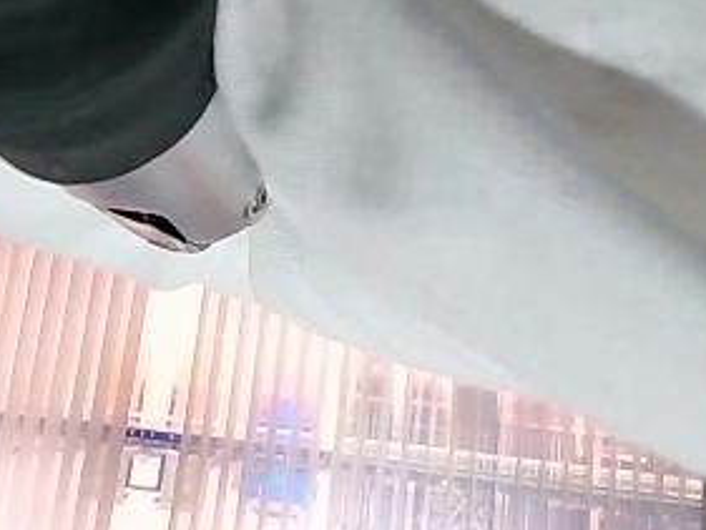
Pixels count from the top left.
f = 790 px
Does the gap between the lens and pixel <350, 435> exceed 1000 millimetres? yes
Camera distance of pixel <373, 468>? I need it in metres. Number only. 1.878
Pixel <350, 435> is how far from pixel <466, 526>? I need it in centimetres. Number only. 31.7
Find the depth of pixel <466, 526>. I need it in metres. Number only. 1.853
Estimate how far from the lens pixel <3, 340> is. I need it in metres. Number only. 1.967
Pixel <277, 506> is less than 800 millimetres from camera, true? no
